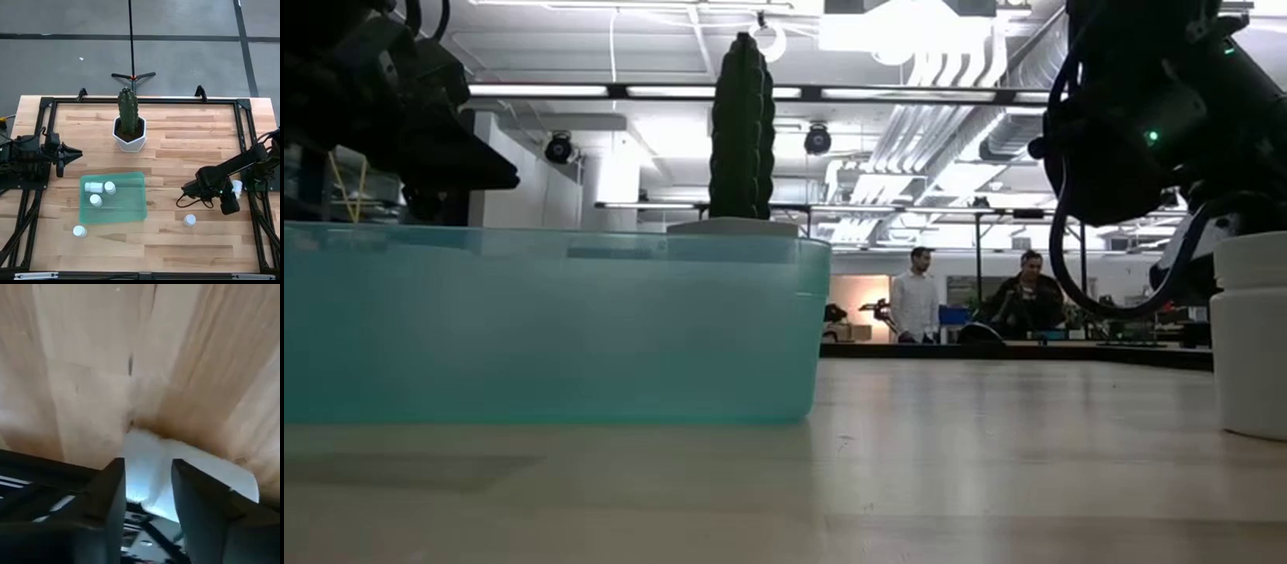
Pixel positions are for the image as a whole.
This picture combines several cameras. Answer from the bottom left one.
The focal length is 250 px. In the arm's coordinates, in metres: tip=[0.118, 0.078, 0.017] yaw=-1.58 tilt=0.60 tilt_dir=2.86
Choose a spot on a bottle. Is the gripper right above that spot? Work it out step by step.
Bottle: at (143, 467)
Spot straight below the gripper: (161, 406)
Offset right in the image ≈ -0.005 m
Offset up in the image ≈ -0.021 m
Image right, in the arm's axes = (cos(yaw), sin(yaw)) = (cos(-1.58), sin(-1.58)) = (-0.009, -1.000)
Image up, in the arm's axes = (-sin(yaw), cos(yaw)) = (1.000, -0.009)
Move = offset right × image right + offset up × image up = -0.005 × (-0.009, -1.000) + (-0.021) × (1.000, -0.009) = (-0.021, 0.005) m
Goal = tip + move = (0.118, 0.078) + (-0.021, 0.005) = (0.097, 0.083) m
Length of the move = √((-0.021)² + 0.005²) = 0.022 m
Lined up (within 0.02 m)? 0.022 ≥ 0.02, so no
